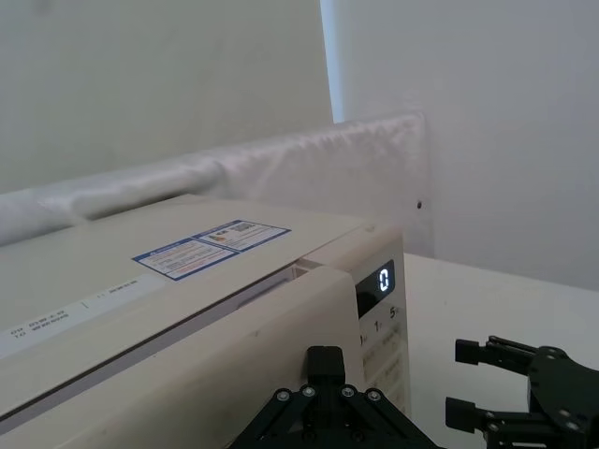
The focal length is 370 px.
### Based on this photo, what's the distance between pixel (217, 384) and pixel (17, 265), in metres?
approx 0.214 m

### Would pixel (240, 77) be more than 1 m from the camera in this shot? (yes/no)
no

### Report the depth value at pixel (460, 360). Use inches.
About 11.9 in from the camera.

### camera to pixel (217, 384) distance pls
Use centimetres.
About 14.9 cm from the camera.

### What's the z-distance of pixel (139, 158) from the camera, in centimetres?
It's roughly 54.0 cm from the lens.

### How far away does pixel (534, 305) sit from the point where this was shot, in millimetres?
Depth: 543 mm.

